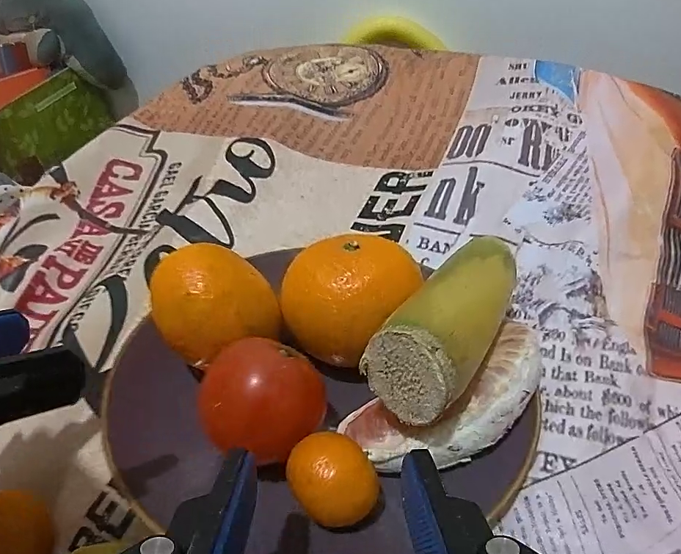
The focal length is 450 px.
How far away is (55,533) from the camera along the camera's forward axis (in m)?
0.153

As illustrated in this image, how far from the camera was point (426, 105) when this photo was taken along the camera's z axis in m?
0.405

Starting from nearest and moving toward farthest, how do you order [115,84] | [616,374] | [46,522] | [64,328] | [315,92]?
[46,522] < [616,374] < [64,328] < [315,92] < [115,84]

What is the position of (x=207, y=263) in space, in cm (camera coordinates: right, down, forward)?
(-5.6, -0.7, 18.8)

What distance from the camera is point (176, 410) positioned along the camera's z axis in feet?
0.621

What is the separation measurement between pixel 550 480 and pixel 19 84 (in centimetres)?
156.6

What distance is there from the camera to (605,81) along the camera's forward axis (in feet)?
1.215

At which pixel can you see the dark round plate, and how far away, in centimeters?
(161, 411), 18.5 centimeters

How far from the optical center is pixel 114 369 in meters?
0.191

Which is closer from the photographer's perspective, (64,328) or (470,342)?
(470,342)

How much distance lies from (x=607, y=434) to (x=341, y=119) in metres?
0.340

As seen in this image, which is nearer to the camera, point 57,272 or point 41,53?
point 57,272

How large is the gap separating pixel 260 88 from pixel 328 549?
414 mm

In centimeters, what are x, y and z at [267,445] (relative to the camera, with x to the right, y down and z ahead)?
(-2.5, 5.8, 14.8)

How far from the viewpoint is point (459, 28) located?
101.9cm

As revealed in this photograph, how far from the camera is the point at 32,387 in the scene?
0.334 ft

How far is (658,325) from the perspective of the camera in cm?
20.4

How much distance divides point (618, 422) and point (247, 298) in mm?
172
